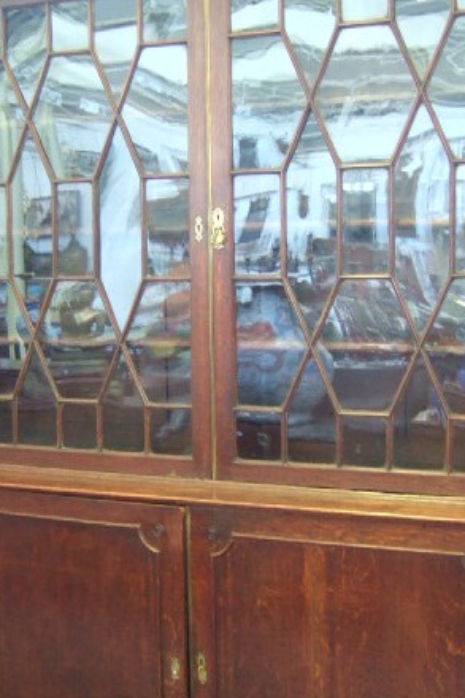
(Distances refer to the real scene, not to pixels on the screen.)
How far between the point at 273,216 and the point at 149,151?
1.03 feet

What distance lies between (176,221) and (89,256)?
226 mm

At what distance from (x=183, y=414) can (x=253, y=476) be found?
206mm

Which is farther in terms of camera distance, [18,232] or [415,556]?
[18,232]

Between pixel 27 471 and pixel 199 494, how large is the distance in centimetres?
47

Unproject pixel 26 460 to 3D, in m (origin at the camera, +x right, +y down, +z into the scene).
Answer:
(-0.48, 0.26, 2.28)

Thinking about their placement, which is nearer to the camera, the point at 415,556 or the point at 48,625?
the point at 415,556

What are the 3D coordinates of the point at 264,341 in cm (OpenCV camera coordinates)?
(7, -1, 203)

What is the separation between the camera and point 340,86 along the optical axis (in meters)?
1.94

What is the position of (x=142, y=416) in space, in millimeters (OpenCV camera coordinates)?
(-200, 150, 2154)

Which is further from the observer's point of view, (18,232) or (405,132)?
(18,232)

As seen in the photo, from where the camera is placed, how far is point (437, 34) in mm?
1863

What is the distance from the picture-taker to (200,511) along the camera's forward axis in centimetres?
202

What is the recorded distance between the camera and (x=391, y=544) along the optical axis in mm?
1871

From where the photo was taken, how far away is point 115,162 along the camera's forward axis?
7.04 ft

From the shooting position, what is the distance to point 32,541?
2195 millimetres

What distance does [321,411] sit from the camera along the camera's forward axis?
1997 mm

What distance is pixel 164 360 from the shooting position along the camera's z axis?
2124 mm

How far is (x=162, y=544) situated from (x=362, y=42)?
3.62 feet

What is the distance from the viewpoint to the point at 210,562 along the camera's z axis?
2023 millimetres

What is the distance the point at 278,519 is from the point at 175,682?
1.45 feet
